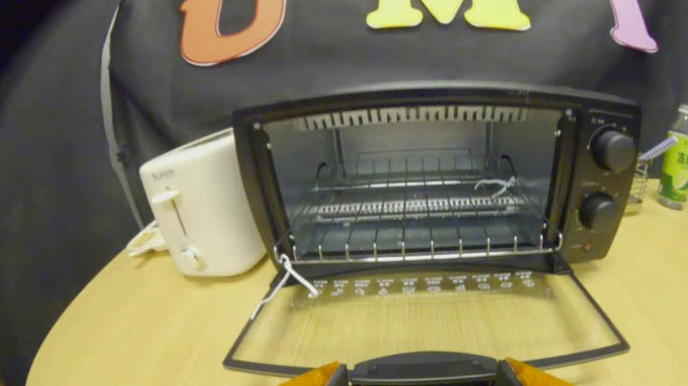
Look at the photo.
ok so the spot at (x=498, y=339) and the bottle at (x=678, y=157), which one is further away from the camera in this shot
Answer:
bottle at (x=678, y=157)
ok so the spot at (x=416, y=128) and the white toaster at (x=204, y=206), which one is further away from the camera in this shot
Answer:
spot at (x=416, y=128)
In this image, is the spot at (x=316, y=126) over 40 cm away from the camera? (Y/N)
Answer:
N
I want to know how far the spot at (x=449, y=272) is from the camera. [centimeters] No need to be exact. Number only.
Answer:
27
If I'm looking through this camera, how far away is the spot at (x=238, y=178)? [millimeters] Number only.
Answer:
300
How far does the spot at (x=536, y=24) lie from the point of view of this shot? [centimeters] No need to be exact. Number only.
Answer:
50
